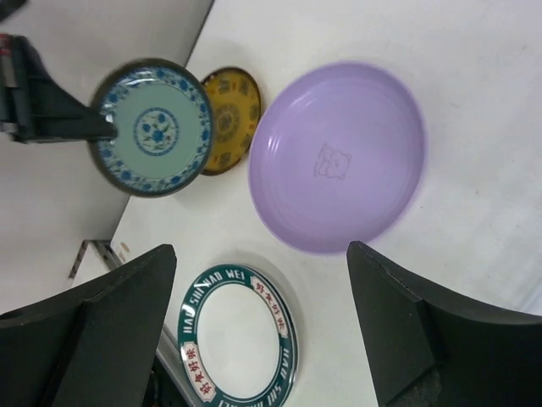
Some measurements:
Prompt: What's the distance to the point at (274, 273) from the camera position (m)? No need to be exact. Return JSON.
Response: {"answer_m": 0.39}

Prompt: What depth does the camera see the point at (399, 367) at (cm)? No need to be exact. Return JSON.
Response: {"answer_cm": 9}

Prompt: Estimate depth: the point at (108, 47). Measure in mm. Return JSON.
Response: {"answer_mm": 519}

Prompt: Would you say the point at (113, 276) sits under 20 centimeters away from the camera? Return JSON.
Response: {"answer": true}

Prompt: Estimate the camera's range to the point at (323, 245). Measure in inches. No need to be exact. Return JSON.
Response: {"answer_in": 13}

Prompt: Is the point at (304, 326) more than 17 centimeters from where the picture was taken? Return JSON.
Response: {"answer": true}

